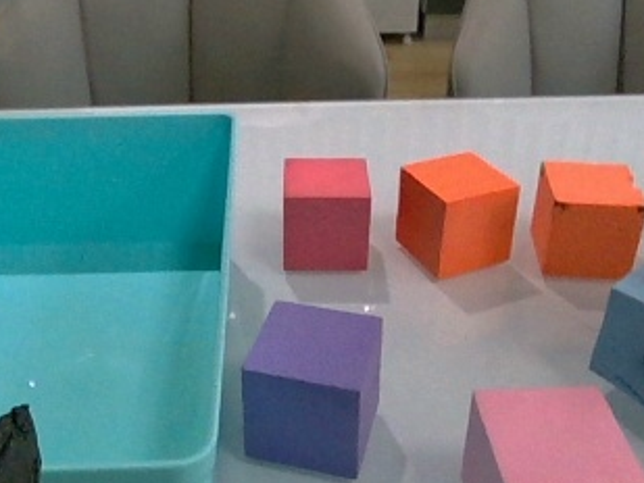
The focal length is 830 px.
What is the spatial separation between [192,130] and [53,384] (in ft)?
0.611

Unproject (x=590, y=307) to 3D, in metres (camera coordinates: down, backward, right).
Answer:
(0.043, -0.554, 0.175)

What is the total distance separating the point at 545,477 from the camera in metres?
0.342

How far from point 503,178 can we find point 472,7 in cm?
48.9

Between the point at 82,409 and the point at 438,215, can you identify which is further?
the point at 438,215

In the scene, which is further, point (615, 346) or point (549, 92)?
point (549, 92)

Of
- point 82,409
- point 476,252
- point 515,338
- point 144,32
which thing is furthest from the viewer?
point 144,32

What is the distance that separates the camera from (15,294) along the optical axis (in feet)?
1.799

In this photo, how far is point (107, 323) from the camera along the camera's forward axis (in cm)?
52.5

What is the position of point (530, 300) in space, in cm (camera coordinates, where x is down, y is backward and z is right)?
(3.9, -56.0, 13.7)

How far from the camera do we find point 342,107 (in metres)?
0.842

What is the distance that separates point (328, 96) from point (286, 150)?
0.224m

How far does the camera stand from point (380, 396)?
18.78 inches

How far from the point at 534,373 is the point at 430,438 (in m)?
0.086

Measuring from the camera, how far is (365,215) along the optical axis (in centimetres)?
55.8

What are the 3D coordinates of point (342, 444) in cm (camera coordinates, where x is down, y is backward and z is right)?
(9.8, -40.6, 1.0)

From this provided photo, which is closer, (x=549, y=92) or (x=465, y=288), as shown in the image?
(x=465, y=288)

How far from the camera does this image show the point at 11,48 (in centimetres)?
92.8

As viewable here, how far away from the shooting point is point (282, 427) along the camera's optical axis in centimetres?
40.8

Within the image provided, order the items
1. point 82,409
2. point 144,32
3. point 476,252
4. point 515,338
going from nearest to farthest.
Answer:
point 82,409 < point 515,338 < point 476,252 < point 144,32

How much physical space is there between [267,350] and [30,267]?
0.250 m

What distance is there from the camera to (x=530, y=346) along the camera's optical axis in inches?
20.43

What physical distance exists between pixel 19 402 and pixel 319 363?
0.184m
